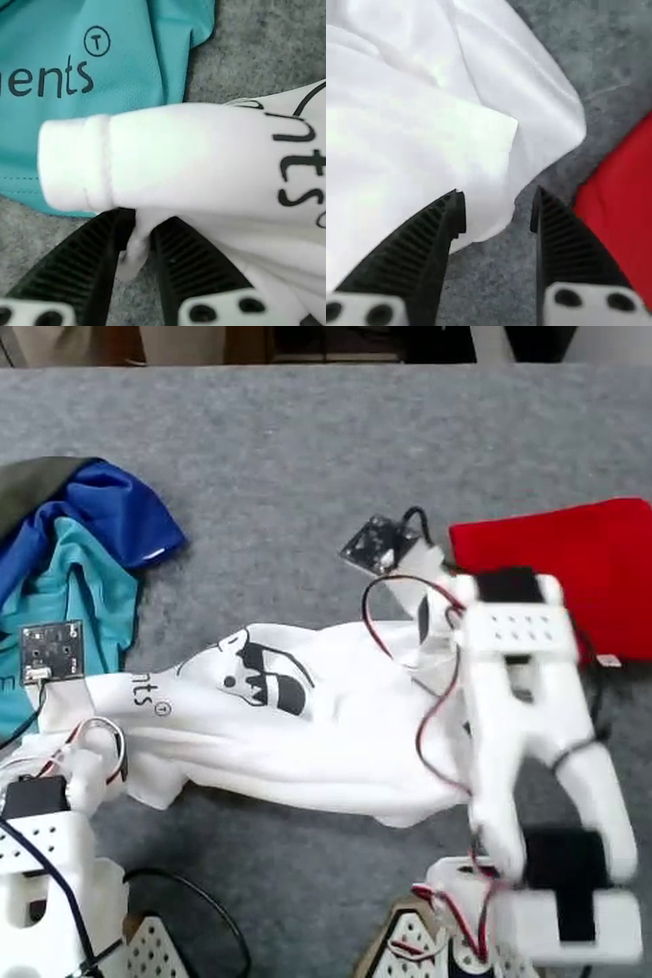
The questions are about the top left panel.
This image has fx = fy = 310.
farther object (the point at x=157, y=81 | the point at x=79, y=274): point at x=157, y=81
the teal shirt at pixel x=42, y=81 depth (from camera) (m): 0.137
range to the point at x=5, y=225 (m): 0.138
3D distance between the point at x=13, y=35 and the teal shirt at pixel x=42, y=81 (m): 0.024
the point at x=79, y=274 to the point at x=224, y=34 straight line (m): 0.119
